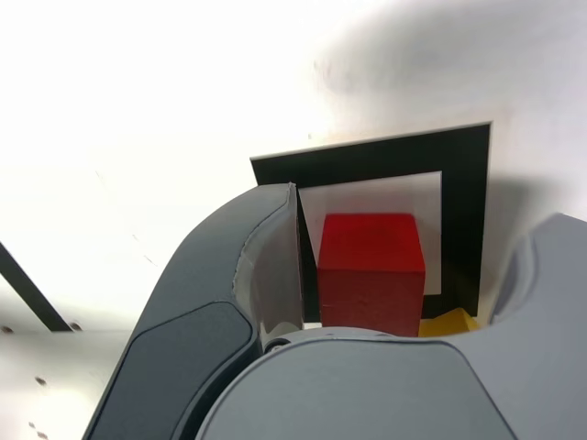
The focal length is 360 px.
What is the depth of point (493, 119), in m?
0.134
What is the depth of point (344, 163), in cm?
15.3
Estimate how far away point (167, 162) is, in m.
0.166
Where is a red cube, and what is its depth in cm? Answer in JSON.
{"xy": [371, 270], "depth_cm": 13.3}
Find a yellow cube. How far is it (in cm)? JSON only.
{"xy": [446, 322], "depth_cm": 19.0}
